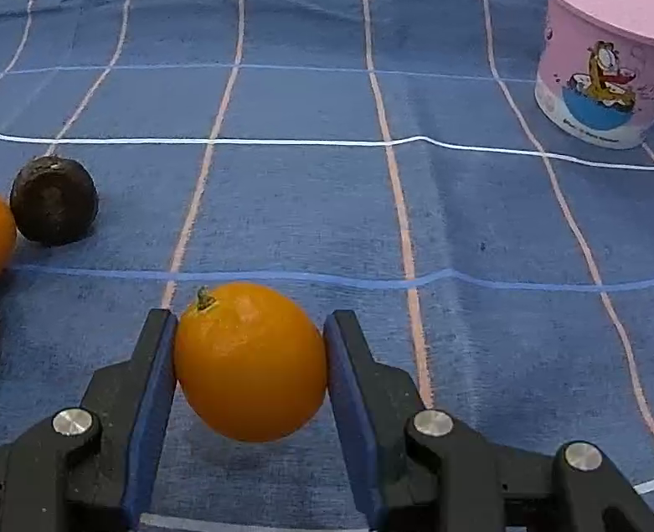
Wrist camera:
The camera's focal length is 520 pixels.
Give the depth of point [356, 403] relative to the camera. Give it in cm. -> Its depth is about 9.0 cm.
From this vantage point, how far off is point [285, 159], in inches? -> Looks like 9.7 in.
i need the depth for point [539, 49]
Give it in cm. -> Estimated at 33.1 cm.
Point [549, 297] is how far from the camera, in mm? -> Depth: 195 mm.
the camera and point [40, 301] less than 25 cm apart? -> Yes.
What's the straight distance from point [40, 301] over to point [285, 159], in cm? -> roughly 13.1 cm
